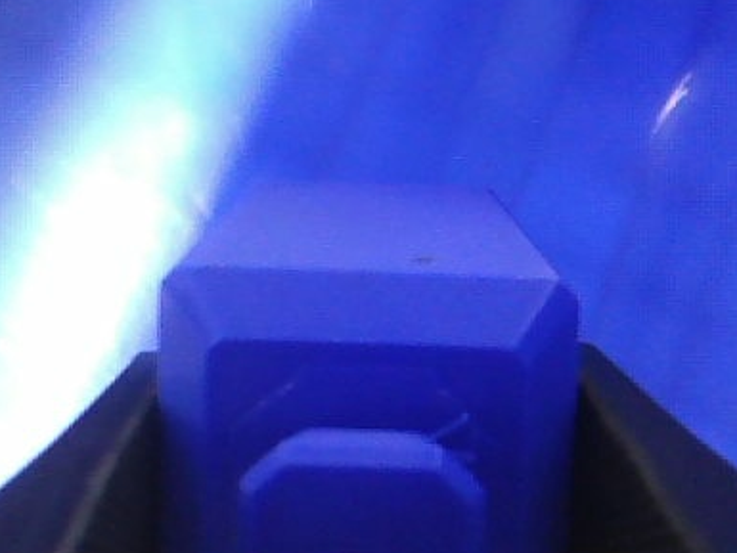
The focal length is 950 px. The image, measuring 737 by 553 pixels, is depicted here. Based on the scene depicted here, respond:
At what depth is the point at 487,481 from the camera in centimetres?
9.9

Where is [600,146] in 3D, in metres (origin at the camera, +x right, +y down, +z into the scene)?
(0.072, -0.041, 0.294)

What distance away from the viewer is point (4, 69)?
1.023ft

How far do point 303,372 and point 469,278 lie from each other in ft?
0.075

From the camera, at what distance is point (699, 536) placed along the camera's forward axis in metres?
0.077

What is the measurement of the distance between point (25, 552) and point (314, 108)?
239 millimetres

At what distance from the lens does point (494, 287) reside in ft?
0.345

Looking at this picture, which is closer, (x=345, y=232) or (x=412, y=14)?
(x=345, y=232)

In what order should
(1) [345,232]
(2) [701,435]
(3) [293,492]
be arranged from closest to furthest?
(3) [293,492] < (1) [345,232] < (2) [701,435]

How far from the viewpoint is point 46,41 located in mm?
312

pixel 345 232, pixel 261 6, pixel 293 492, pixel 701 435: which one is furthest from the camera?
pixel 261 6

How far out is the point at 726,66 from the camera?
0.294m

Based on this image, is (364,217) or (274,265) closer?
(274,265)

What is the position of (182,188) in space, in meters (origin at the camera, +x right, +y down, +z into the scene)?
(-0.059, -0.028, 0.303)

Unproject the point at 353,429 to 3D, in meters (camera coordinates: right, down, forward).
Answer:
(-0.001, 0.015, 0.095)

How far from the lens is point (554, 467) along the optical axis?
0.343 feet

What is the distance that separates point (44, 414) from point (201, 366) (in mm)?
219

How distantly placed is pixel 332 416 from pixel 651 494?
0.030m

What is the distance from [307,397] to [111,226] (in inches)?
8.74

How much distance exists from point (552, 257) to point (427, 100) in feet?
0.207

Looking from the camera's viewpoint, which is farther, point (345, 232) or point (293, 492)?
point (345, 232)

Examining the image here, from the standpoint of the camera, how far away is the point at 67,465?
92 mm

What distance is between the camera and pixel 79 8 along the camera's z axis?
1.026 feet
